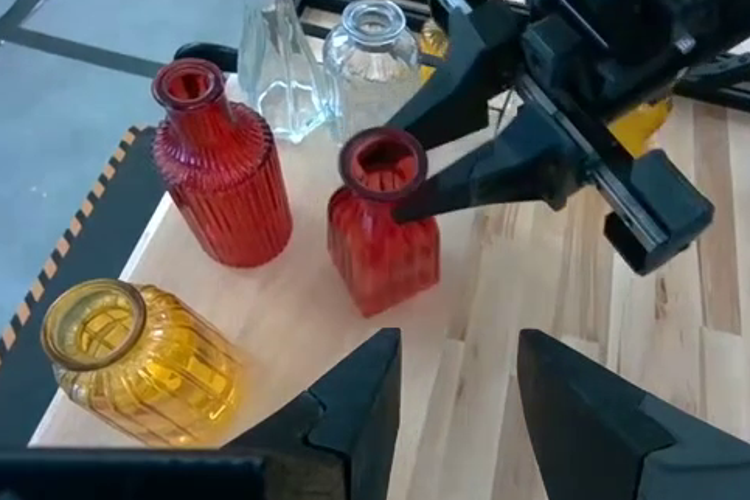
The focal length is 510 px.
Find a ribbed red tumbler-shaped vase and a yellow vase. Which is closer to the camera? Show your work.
Ribbed red tumbler-shaped vase: pixel (216, 148), depth ≈ 23.2 cm
Yellow vase: pixel (146, 367), depth ≈ 19.6 cm
Depths: 19.6 < 23.2
Answer: yellow vase
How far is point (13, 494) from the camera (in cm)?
3.4
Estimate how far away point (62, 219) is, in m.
1.378
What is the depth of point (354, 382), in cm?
7.7
